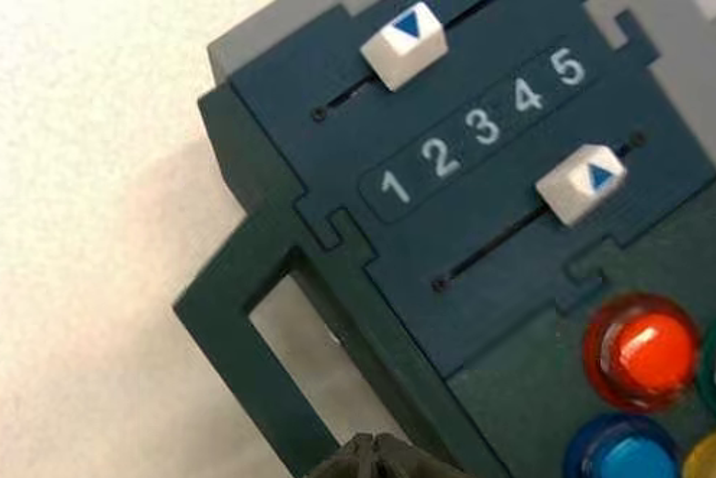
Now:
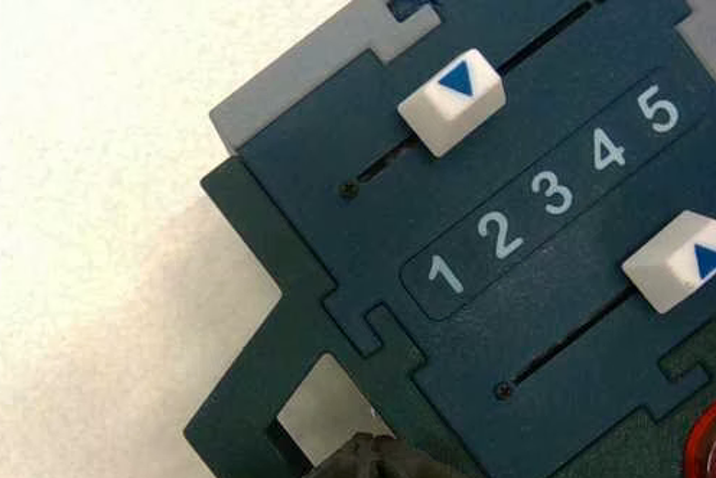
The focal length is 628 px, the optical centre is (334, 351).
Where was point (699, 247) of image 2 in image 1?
[593, 166]
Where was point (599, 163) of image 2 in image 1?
[520, 106]
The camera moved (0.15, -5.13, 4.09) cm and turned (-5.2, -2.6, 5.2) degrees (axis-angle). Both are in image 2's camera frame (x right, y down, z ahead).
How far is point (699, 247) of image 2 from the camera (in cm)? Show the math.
In image 1: (593, 166)
Lens distortion: small
With the camera's turn undone = (593, 166) rotated by (5.2, 2.6, -5.2) degrees = (615, 72)
Disparity in y = 72 - 247 = -175 px
Pixels from centre = 72 - 351 = -279 px
Depth = (focal length * move down - pixels from centre * move ahead) / disparity = (628 * (-5.13) - (-279) * 4.09) / (-175) = (-3221.64 - (-1141.11)) / (-175) = -2080.53 / (-175) = 11.9 cm
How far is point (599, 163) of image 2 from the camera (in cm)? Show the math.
In image 1: (520, 106)
Lens distortion: small
With the camera's turn undone = (520, 106) rotated by (5.2, 2.6, -5.2) degrees = (533, 15)
Disparity in y = 15 - 163 = -148 px
Pixels from centre = 15 - 351 = -336 px
Depth = (focal length * move down - pixels from centre * move ahead) / disparity = (628 * (-5.13) - (-336) * 4.09) / (-148) = (-3221.64 - (-1374.24)) / (-148) = -1847.4 / (-148) = 12.5 cm
